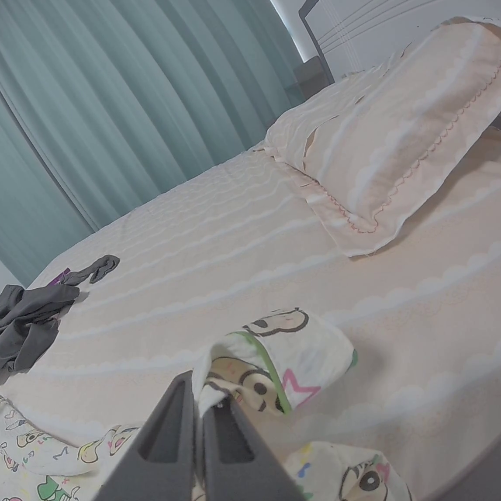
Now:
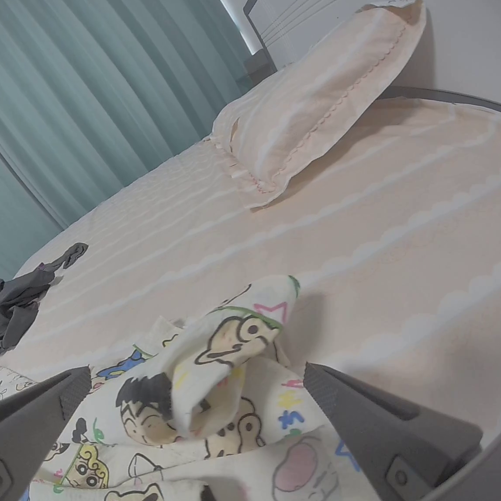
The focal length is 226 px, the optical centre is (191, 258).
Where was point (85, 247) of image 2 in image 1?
[116, 260]
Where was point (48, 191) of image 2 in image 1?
[81, 190]
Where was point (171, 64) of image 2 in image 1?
[217, 68]
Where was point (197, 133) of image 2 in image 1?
[241, 142]
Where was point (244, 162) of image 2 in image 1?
[329, 185]
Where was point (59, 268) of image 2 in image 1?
[84, 281]
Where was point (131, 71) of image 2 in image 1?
[174, 73]
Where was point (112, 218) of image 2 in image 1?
[148, 229]
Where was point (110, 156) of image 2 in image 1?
[147, 160]
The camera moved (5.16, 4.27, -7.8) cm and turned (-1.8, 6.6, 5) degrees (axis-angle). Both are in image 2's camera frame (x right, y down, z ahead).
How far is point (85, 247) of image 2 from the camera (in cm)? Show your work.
Match in image 1: (116, 260)
Lens distortion: too large to triangulate
Depth by eye ~ 62.8 cm
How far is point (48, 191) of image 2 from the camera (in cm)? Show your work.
Match in image 1: (81, 190)
Lens distortion: too large to triangulate
Depth by eye ~ 149.2 cm
